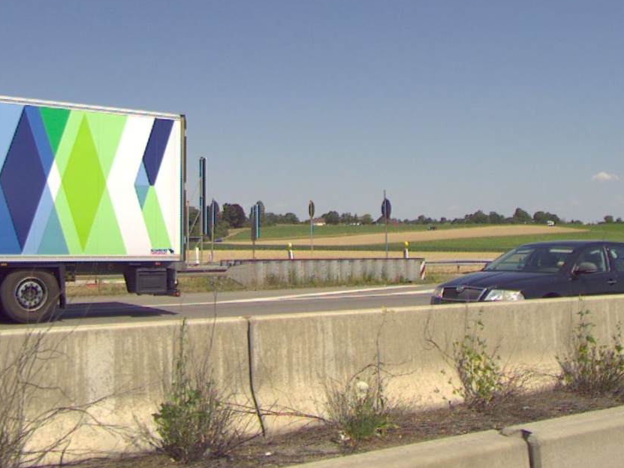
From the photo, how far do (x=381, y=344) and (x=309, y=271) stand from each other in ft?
64.4

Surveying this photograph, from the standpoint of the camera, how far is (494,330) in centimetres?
674

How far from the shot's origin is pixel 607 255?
1115 centimetres

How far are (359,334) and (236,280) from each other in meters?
18.1

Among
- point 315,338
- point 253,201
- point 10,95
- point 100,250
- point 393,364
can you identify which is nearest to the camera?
point 315,338

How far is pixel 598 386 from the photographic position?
22.1 ft

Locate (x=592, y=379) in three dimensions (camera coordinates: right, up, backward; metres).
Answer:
(2.45, -1.23, -6.80)

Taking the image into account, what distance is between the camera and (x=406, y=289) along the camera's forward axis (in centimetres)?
2057

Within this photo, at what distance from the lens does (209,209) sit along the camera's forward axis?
15.3 meters

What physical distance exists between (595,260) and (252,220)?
1008 inches

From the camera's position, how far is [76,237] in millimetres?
13628

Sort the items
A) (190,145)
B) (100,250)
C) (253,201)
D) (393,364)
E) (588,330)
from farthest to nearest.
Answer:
1. (253,201)
2. (190,145)
3. (100,250)
4. (588,330)
5. (393,364)

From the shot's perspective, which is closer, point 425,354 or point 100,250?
point 425,354

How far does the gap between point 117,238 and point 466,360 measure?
9.26 m

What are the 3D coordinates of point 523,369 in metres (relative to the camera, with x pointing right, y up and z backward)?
(1.88, -1.17, -6.88)

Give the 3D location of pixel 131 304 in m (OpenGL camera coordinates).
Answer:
(-4.03, -1.49, -16.13)

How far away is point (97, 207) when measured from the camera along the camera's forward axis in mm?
13879

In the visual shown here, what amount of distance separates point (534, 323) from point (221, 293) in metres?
13.0

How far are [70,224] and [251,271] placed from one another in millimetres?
11284

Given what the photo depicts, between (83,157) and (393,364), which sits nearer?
(393,364)

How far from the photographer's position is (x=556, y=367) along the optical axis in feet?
23.2

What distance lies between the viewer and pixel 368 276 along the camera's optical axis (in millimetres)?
27005

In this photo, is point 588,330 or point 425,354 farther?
point 588,330
